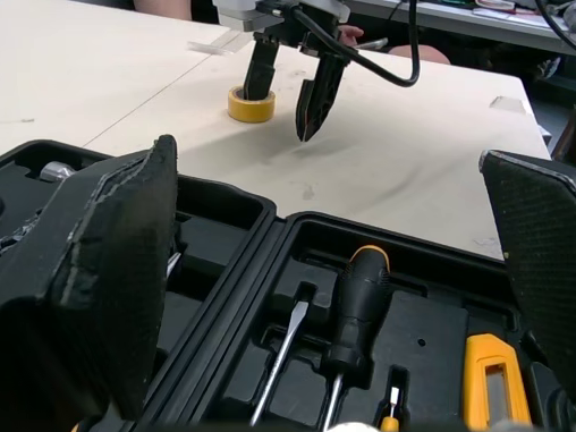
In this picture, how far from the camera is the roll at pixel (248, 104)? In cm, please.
45.3 cm, roughly.
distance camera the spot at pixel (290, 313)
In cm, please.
Estimated at 23.2 cm.
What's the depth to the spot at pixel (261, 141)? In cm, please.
43.4 cm from the camera.
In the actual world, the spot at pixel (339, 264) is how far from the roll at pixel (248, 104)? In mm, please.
roughly 240 mm
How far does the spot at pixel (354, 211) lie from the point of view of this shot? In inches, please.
13.8 in.
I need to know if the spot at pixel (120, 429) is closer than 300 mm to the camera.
yes
